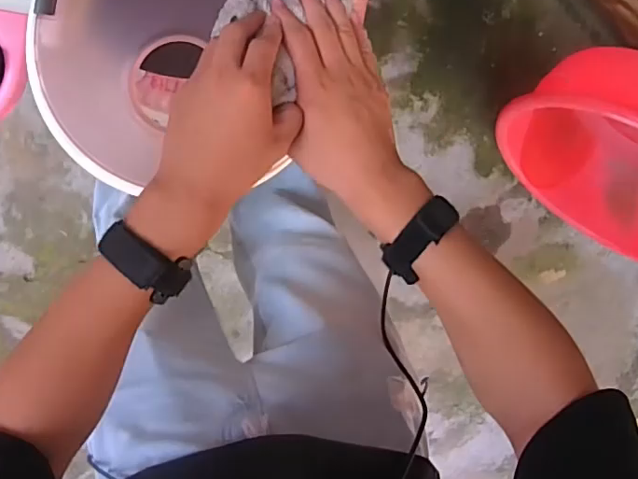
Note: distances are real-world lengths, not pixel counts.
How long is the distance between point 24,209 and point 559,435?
1.18 m

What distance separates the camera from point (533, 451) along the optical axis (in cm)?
34.3

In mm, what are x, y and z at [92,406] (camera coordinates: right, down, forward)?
(-140, 112, 340)

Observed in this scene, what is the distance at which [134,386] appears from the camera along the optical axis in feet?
1.85

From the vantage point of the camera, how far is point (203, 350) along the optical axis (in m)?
0.62

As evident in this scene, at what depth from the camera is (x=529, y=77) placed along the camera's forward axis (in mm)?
1268

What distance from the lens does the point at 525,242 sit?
150.9 cm

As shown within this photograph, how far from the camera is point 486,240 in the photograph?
147.6 cm

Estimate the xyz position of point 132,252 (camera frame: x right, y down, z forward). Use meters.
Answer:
(-0.113, 0.009, 0.337)

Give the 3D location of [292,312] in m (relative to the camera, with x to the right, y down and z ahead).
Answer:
(-0.030, 0.087, 0.689)

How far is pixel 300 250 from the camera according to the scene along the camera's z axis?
2.480 feet

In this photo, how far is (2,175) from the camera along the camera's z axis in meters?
1.12

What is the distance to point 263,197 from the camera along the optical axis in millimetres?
967

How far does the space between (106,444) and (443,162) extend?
1.01 m

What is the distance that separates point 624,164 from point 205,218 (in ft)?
4.18
